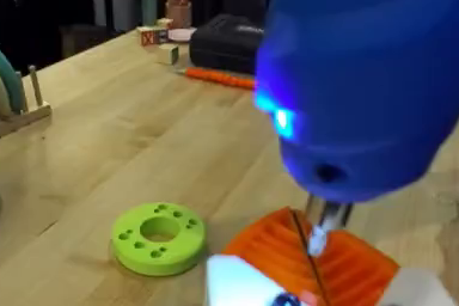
the depth at the green disc at <159, 230>? [m] Use a full sentence.
The camera sees the green disc at <159, 230> at a depth of 0.430 m.
How much jaw opening does the green disc at <159, 230> require? [m] Use a full sentence.
The true width of the green disc at <159, 230> is 0.086 m.
